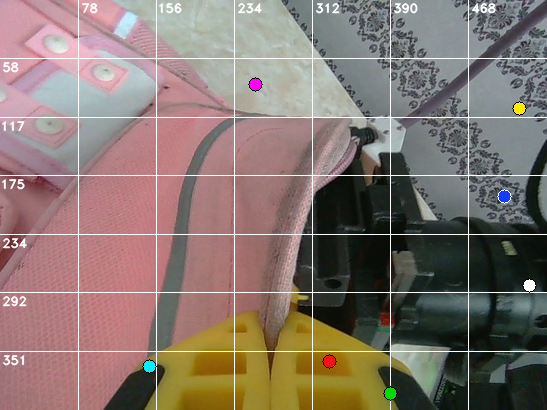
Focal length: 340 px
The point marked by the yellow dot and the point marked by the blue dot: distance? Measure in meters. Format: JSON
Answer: {"value_m": 0.145}
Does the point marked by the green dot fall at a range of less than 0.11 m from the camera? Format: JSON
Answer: {"value": true}
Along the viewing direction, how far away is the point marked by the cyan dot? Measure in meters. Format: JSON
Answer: {"value_m": 0.064}
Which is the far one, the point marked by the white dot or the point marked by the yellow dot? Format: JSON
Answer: {"value": "point marked by the yellow dot"}
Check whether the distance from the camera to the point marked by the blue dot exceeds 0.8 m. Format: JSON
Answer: {"value": false}
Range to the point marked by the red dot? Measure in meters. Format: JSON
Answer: {"value_m": 0.073}
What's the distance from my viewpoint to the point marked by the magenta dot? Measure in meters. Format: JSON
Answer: {"value_m": 0.439}
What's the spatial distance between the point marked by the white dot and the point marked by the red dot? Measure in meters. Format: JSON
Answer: {"value_m": 0.104}
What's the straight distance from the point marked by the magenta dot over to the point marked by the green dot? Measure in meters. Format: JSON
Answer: {"value_m": 0.431}
